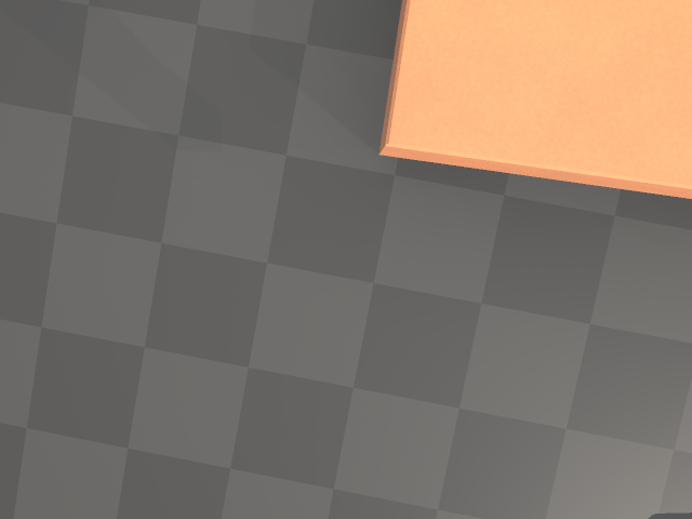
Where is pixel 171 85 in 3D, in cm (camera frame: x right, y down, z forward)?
(-3.9, -3.9, 14.1)

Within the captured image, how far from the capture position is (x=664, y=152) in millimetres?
121

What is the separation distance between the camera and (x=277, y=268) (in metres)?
0.14

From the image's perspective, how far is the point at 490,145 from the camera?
0.12 meters

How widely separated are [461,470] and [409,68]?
91 mm

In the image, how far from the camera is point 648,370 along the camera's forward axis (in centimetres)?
14.7

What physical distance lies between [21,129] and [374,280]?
3.46 inches

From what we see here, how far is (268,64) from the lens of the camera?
0.14 meters

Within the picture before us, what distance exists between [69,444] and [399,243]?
3.59 inches

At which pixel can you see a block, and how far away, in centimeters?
(591, 92), 12.0 centimeters

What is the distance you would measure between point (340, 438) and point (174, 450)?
3.9 centimetres

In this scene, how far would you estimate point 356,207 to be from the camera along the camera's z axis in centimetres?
14.4

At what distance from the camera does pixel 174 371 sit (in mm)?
147

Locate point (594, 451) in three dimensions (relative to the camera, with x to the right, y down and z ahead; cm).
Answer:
(5.7, 4.4, 14.9)

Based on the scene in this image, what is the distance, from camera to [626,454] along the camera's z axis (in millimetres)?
149
